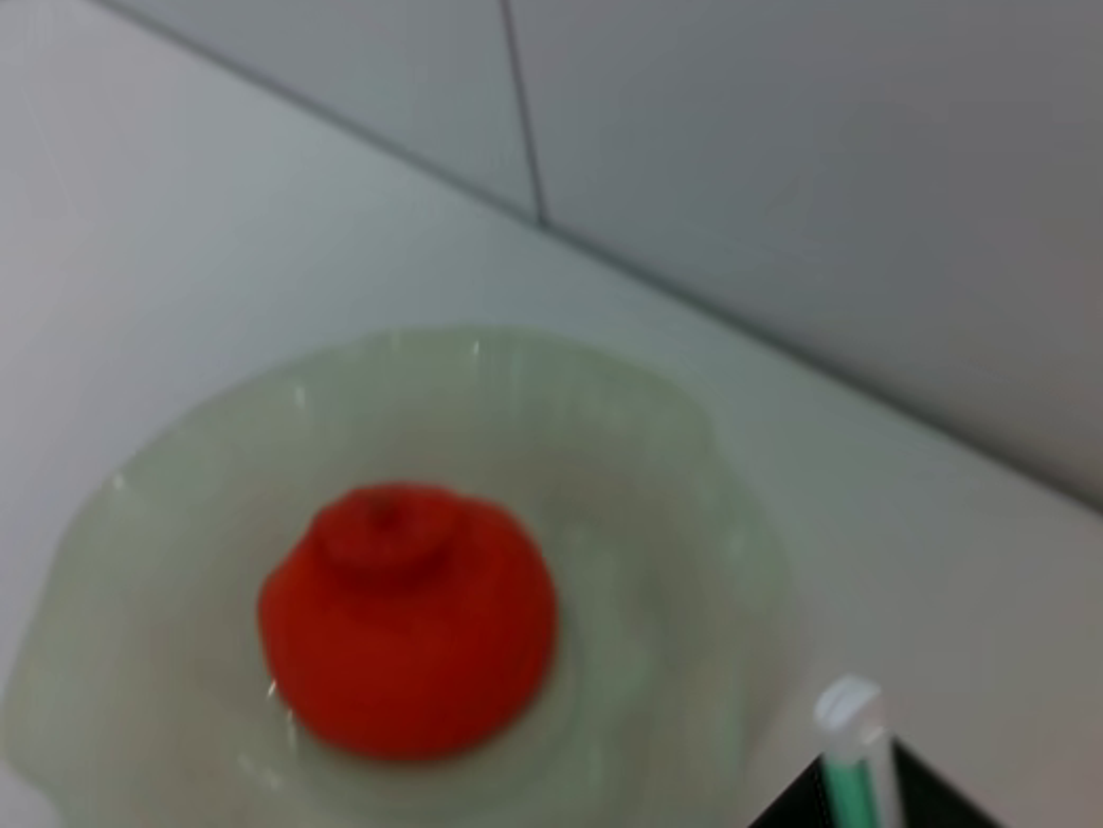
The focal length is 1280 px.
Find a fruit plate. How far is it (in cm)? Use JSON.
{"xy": [636, 409], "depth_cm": 42.6}
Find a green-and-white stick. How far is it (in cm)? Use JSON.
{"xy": [854, 746], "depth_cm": 25.8}
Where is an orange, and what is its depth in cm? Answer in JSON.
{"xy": [409, 619], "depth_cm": 36.4}
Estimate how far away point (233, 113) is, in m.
0.65
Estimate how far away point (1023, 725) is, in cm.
38.7
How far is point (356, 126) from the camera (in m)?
0.63
